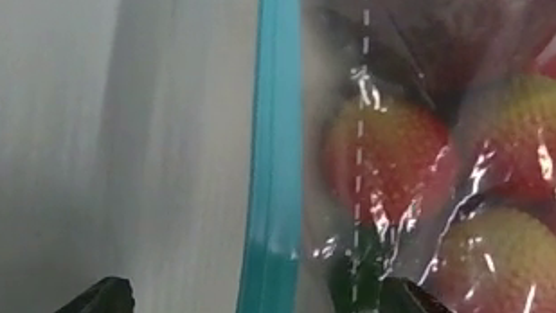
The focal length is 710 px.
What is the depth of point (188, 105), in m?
0.16
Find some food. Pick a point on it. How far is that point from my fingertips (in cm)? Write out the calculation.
Where the fingertips would meet: at (253, 292), depth ≈ 14.9 cm
Food: at (520, 126), depth ≈ 17.6 cm
Forward = object depth − fingertip depth = 17.6 − 14.9 = 2.7 cm
Right of the fingertips ≈ 6.6 cm
Down from the fingertips ≈ -3.8 cm
Total distance = √(forward² + right² + down²) = √(2.7² + 6.6² + (-3.8)²) = 8.1 cm
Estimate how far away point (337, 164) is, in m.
0.18
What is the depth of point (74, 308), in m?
0.12
